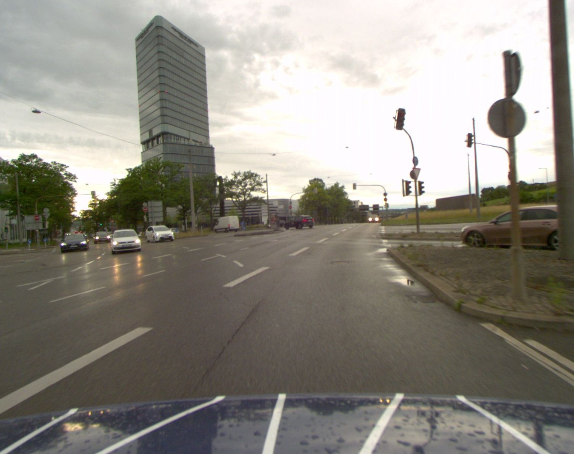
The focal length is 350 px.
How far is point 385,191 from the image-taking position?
172 feet

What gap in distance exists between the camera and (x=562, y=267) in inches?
297

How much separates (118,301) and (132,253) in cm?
1479

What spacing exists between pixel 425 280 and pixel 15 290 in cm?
1099

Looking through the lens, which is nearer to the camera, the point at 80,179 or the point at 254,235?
the point at 254,235

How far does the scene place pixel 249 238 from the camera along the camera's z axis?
27.5 metres

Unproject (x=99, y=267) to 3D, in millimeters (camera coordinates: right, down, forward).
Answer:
(-7653, 1655, 14036)

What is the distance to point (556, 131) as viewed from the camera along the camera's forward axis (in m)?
7.74

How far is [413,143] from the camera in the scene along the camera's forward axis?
2009cm

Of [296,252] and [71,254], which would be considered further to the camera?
[71,254]

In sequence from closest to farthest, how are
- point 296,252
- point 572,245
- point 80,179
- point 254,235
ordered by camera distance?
point 572,245, point 296,252, point 254,235, point 80,179

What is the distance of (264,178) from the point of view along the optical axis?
73536 millimetres

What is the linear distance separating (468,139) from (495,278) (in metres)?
21.1

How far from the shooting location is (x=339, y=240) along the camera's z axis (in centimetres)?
1953

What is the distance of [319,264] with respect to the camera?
11289 millimetres

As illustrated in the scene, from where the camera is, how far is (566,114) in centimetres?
761

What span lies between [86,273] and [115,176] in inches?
2896

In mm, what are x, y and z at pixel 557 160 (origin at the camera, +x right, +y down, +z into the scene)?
(5991, -1470, 7778)

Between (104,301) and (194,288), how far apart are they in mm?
1942

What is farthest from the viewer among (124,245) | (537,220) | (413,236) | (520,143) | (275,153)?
(275,153)

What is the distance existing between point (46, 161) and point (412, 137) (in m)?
60.6

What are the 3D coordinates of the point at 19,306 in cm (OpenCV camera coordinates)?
(-597, 176, 768)

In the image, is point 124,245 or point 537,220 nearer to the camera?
point 537,220
